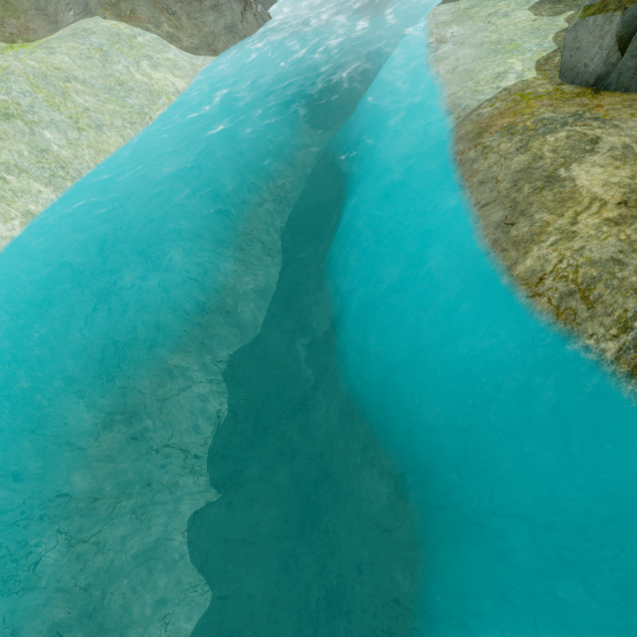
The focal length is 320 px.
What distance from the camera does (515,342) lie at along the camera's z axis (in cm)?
661

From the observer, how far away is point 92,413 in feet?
39.6

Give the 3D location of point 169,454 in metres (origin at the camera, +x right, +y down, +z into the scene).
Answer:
(-5.82, 5.31, 12.45)

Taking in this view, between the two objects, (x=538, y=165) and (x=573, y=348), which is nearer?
(x=573, y=348)

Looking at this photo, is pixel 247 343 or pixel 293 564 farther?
pixel 247 343

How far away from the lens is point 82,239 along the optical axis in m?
14.0

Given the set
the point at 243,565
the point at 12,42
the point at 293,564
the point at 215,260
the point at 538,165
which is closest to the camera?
the point at 538,165

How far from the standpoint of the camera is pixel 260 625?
10.7 meters

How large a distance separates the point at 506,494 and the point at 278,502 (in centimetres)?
968

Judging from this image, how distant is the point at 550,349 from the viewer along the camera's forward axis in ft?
20.1

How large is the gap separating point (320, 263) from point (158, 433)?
9.88 meters

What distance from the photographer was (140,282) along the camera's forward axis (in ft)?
43.4

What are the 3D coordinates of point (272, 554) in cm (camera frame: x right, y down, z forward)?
(-180, 921, 1241)

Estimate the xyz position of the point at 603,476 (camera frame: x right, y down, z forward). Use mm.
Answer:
(4914, 2718, 5488)

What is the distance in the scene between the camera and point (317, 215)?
62.4ft

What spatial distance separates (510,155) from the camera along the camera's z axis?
7.92 m

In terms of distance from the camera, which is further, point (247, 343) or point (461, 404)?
point (247, 343)

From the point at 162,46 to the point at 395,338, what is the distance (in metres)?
22.7

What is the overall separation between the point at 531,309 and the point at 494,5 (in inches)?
636

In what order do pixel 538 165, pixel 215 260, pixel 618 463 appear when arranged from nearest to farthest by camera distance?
1. pixel 618 463
2. pixel 538 165
3. pixel 215 260

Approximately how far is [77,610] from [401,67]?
23.3m

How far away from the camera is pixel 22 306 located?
12258 millimetres

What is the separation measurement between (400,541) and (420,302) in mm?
6619
